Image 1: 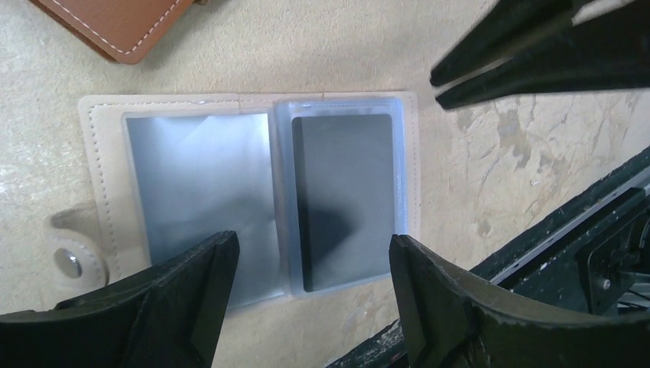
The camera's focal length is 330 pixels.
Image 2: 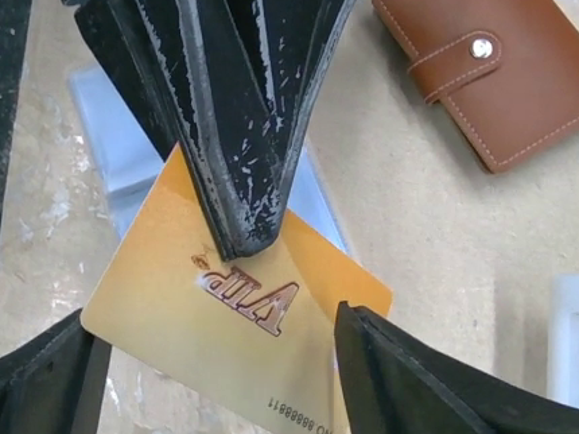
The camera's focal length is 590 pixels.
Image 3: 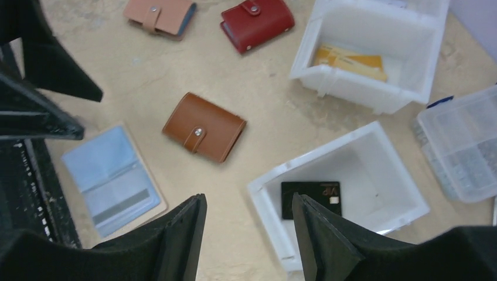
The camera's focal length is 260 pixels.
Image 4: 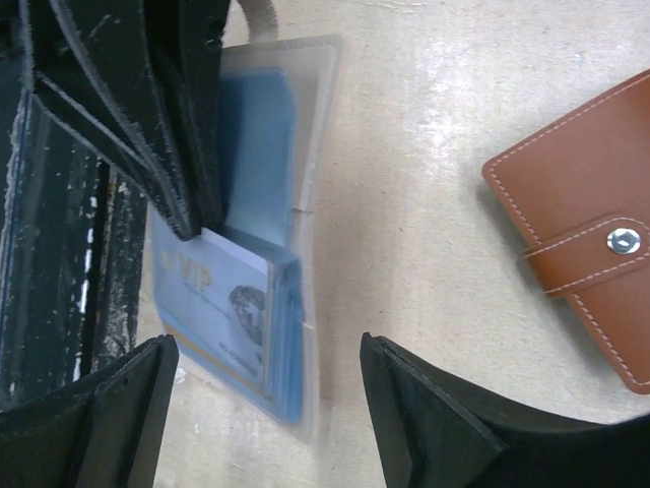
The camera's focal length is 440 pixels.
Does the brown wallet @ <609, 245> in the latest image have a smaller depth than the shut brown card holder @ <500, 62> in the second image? Yep.
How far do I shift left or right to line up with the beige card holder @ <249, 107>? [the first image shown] 2.9 cm to the left.
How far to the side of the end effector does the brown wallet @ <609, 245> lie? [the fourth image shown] 12.6 cm to the right.
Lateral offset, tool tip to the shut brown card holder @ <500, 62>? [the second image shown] 12.3 cm to the right.
